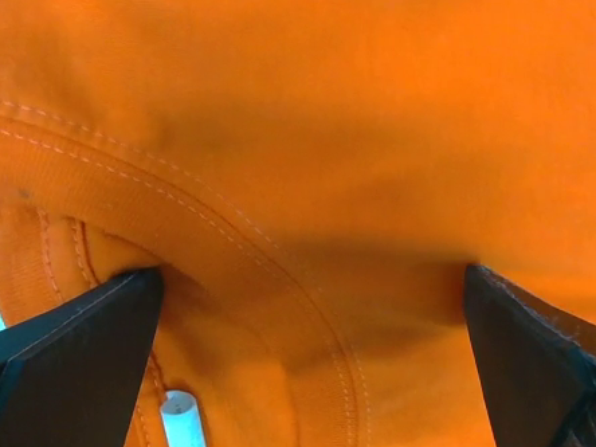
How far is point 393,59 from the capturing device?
0.130m

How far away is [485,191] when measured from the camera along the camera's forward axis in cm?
14.0

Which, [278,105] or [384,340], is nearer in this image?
[278,105]

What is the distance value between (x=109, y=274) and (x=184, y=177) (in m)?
0.033

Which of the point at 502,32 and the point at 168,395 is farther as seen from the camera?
the point at 168,395

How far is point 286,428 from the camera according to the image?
0.165 meters

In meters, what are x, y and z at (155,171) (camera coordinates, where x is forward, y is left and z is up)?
(0.135, 0.036, 0.013)

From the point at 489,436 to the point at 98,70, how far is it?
0.159 metres

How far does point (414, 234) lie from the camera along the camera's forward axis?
0.470ft

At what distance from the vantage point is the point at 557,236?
14.3cm

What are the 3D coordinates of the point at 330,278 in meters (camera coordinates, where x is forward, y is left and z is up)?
(0.147, -0.009, -0.015)

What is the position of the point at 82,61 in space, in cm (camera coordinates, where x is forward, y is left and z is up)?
(13.0, 5.3, 4.0)

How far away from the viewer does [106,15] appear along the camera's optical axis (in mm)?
128

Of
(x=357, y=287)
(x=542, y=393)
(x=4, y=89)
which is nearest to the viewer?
(x=542, y=393)

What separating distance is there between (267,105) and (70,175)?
51 millimetres

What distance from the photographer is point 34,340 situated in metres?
0.095

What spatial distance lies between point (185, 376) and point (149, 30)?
3.88 inches

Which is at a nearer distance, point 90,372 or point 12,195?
point 90,372

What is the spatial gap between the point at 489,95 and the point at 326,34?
0.046 metres

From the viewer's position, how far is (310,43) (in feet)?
0.423

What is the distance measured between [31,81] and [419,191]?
0.101 meters

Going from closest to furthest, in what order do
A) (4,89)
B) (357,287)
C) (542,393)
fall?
(542,393)
(4,89)
(357,287)

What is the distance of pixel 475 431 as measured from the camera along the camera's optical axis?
6.59 inches
